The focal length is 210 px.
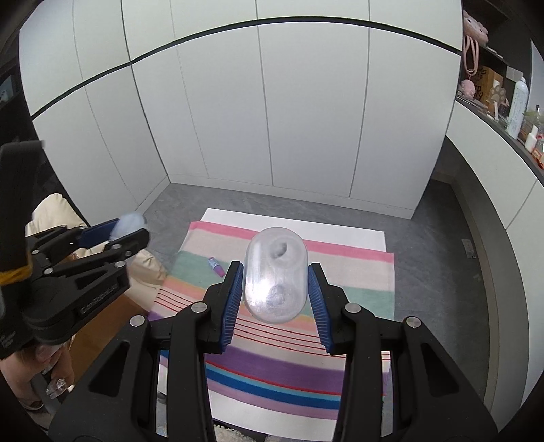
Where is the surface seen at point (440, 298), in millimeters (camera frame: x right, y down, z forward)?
(849, 421, 741)

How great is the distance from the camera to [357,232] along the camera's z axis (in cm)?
53.9

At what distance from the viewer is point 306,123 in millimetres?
930

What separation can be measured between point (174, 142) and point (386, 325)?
4.865 ft

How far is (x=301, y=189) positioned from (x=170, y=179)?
3.501ft

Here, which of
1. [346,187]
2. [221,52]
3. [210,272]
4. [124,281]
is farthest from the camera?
[346,187]

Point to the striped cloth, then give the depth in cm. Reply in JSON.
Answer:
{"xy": [354, 272], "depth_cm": 45.8}

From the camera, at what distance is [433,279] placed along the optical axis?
0.821 metres

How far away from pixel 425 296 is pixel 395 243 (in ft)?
1.147

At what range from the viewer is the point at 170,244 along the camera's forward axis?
3.698ft

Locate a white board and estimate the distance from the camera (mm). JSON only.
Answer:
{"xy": [340, 228], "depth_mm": 553}

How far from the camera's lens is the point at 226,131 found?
1.090 metres

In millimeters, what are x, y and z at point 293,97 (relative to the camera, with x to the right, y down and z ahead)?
(94, -539, 850)

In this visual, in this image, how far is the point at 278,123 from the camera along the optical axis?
974 millimetres

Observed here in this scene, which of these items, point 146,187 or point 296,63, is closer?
point 296,63

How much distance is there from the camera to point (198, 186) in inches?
58.57

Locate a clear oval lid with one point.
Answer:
(276,275)

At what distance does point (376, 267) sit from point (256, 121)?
880 millimetres

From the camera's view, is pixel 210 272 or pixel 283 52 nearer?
pixel 210 272

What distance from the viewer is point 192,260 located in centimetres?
51.3
